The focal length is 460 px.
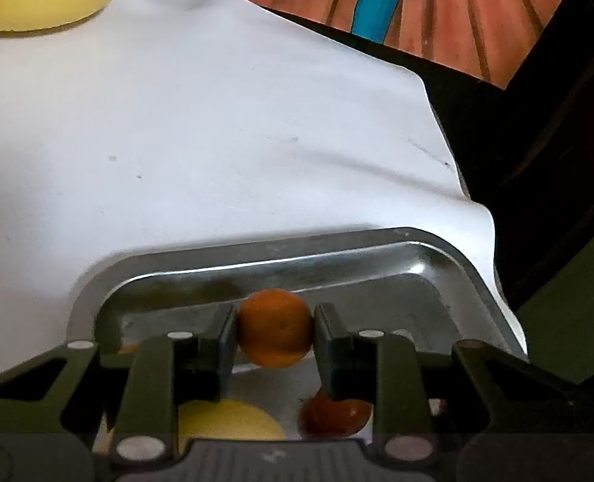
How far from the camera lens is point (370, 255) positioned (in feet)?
0.76

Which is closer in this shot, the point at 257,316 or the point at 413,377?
the point at 413,377

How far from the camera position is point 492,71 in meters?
0.78

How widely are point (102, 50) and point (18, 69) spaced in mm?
70

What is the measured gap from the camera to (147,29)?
1.126 ft

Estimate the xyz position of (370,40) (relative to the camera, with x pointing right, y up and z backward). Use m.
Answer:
(0.129, 0.342, -0.727)

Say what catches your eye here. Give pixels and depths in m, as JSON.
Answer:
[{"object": "tomato", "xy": [338, 415], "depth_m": 0.167}, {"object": "lemon", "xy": [227, 419], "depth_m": 0.122}, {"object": "metal tray", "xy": [443, 264], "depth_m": 0.244}]

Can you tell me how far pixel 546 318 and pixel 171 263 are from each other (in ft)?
2.73

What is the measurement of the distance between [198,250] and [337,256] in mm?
68

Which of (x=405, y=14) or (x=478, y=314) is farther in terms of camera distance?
(x=405, y=14)

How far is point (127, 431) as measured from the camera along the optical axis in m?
0.07

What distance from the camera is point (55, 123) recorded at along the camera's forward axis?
0.24m

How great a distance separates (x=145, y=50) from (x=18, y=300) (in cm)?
23.4

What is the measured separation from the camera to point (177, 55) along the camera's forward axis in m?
0.33

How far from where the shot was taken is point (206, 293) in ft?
0.66

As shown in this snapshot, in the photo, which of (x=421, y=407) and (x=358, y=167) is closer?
(x=421, y=407)

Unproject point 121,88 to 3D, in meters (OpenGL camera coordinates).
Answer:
(-0.120, 0.103, -0.283)

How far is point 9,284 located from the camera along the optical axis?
172mm
